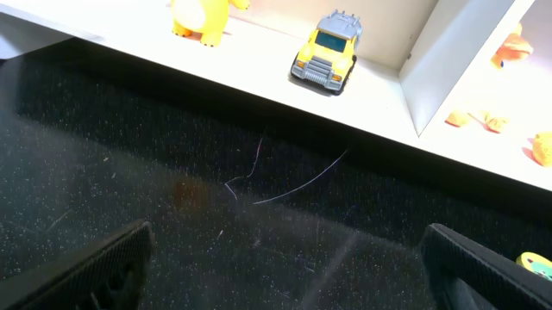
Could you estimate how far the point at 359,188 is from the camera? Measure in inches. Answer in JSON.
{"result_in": 13.6}
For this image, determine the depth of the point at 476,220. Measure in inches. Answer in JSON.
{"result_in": 13.6}
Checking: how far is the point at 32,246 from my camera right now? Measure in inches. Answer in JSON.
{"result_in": 8.3}
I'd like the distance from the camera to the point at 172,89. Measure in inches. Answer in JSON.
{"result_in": 16.7}
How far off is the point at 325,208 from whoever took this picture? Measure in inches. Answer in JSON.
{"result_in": 12.1}
